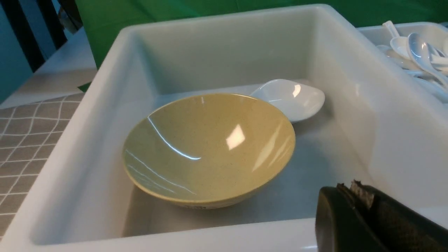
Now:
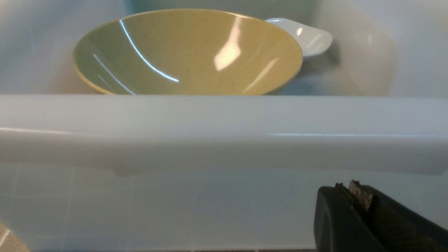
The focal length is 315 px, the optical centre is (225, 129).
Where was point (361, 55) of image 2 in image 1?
[349, 113]
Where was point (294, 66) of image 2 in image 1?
[289, 147]
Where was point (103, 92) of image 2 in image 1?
[147, 194]
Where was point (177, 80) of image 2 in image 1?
[198, 156]
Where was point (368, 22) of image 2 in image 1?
[351, 87]
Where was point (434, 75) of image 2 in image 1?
[403, 144]
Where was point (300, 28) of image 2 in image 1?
[296, 89]
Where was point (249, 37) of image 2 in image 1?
[252, 115]
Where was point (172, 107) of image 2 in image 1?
[203, 241]
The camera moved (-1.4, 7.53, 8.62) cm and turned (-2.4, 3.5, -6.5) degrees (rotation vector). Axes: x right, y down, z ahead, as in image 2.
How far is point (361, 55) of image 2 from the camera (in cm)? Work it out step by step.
In image 1: (349, 113)
Lens distortion: small
Without the rotation = (349, 113) rotated by (2.4, -3.5, 6.5) degrees = (329, 113)
Disparity in y = 113 − 55 = 58 px
Pixels from centre = 113 − 129 = -16 px
Depth = (focal length × move down − pixels from centre × move ahead) / disparity = (315 × 7.53 − (-16) × 8.62) / 58 = (2371.95 − (-137.92)) / 58 = 2509.87 / 58 = 43.3 cm
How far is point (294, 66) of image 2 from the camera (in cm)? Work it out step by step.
In image 1: (289, 147)
Lens distortion: small
Without the rotation = (289, 147) rotated by (2.4, -3.5, 6.5) degrees = (267, 140)
Disparity in y = 140 − 66 = 74 px
Pixels from centre = 140 − 129 = 11 px
Depth = (focal length × move down − pixels from centre × move ahead) / disparity = (315 × 7.53 − 11 × 8.62) / 74 = (2371.95 − 94.82) / 74 = 2277.13 / 74 = 30.8 cm
